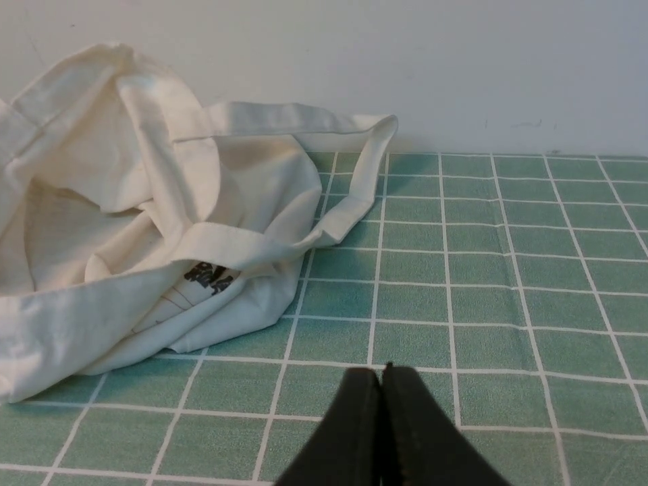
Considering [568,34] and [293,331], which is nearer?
[293,331]

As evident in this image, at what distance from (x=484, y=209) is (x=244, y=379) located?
253 millimetres

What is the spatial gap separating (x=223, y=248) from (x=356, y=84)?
0.278 meters

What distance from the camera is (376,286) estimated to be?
409mm

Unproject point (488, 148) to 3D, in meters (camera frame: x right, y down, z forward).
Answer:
(0.158, -0.090, 0.583)

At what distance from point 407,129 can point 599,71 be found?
0.174 metres

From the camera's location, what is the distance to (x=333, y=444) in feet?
0.249

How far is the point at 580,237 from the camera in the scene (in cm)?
45.6

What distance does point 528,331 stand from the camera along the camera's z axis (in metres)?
0.369

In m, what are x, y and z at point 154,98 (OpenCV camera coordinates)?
(-0.117, -0.100, 0.429)

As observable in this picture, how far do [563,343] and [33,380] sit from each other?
29.1 centimetres

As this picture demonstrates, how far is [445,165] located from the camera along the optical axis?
22.07 inches

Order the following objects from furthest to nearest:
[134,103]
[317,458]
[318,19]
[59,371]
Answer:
1. [318,19]
2. [134,103]
3. [59,371]
4. [317,458]

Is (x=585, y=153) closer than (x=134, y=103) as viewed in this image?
No

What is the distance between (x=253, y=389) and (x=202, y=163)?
14.8 centimetres

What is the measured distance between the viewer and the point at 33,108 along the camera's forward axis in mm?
402

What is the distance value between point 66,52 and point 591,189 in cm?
47.2

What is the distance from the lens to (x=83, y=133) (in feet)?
1.449

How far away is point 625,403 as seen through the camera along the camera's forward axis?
94mm

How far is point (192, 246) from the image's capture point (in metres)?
0.329

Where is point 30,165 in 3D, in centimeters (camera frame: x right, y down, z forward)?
(-19.3, -5.1, 41.4)

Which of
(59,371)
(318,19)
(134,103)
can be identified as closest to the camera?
(59,371)
